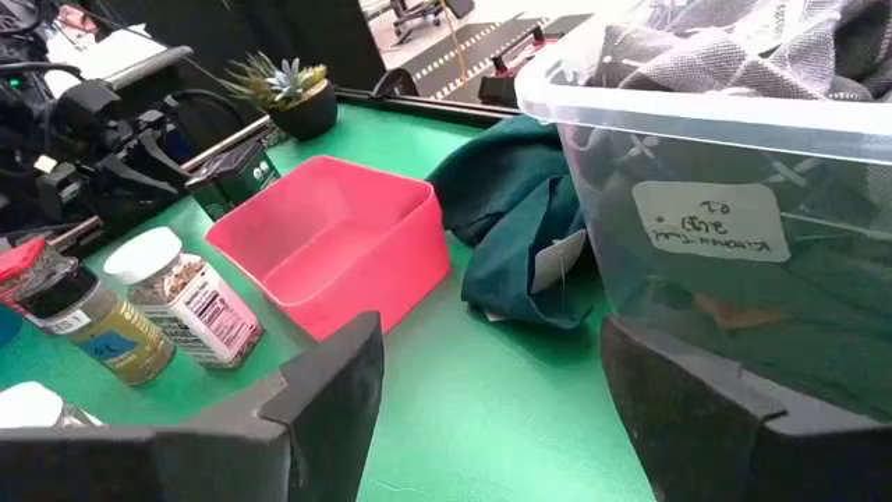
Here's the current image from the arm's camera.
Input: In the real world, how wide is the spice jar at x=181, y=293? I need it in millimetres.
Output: About 51 mm
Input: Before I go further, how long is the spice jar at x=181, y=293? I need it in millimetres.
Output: About 112 mm
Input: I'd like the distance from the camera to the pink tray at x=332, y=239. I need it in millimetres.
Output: About 425 mm
